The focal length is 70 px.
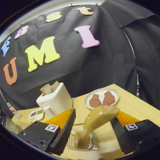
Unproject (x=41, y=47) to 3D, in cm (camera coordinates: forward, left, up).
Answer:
(55.9, 38.7, 36.0)

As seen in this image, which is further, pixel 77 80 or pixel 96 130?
pixel 77 80

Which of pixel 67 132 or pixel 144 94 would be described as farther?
pixel 144 94

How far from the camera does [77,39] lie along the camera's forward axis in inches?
21.86

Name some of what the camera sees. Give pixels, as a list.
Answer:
- chopstick holder (83, 142)

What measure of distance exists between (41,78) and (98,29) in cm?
75.9

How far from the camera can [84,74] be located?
61.3 cm

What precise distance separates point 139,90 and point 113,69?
0.51 metres

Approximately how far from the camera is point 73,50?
0.57 meters

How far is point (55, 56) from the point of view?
0.58 m

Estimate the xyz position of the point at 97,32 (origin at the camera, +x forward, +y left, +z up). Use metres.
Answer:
(0.530, -0.148, 0.518)

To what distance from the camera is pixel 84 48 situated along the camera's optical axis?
1.862 feet

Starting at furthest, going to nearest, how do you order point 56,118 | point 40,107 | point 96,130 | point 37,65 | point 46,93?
point 37,65 → point 40,107 → point 46,93 → point 96,130 → point 56,118

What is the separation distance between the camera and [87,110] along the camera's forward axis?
33.4cm

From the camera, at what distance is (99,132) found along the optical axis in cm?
18.1

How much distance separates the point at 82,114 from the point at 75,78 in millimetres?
371

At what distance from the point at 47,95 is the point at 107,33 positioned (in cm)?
76.4

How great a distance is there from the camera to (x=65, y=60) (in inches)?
23.14
